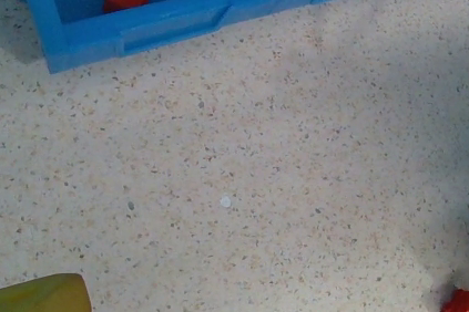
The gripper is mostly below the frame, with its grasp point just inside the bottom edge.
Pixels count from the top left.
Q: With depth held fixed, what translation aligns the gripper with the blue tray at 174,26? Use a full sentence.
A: Pointing the fingers straight at the blue tray at 174,26 calls for a shift of 6.7 centimetres to the left and 1.4 centimetres up.
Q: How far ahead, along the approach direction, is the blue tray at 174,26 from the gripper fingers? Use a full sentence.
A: Looking down the gripper's axis, the fingertips are behind the blue tray at 174,26 by 20.6 centimetres.
